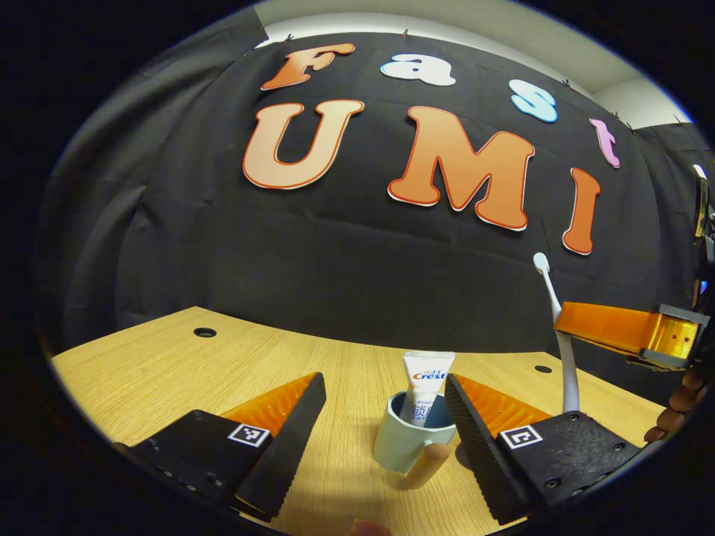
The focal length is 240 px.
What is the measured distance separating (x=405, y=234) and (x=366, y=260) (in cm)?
11.7

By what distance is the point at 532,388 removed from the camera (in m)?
0.36

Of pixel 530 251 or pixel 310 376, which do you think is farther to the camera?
pixel 530 251

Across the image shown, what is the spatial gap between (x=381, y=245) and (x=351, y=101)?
1.515ft

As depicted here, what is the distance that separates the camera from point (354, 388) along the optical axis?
1.224ft

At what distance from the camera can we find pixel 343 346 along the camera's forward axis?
56.2 centimetres

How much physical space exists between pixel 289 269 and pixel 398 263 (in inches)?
10.50

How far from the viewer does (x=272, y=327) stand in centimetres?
59.5

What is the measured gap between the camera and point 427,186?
1.701 ft

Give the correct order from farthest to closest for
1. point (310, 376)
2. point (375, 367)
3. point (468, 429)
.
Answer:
point (375, 367), point (310, 376), point (468, 429)

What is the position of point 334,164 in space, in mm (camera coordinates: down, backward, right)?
(-285, -526, -60)

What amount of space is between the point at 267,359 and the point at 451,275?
478 millimetres

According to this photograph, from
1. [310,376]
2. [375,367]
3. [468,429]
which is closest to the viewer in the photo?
[468,429]

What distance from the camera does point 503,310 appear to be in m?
0.57

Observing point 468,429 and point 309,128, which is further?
point 309,128

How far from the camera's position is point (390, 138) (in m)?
0.51

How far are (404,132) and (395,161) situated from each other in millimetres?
101

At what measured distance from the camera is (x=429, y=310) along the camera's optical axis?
578 millimetres

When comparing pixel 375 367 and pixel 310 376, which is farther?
pixel 375 367

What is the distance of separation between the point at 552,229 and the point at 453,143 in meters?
0.41

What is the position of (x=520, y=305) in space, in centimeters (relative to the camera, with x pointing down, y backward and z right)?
(12.4, -57.0, 47.2)

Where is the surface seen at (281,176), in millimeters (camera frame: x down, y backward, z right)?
(-256, -534, -195)

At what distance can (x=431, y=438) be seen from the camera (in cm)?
15.8
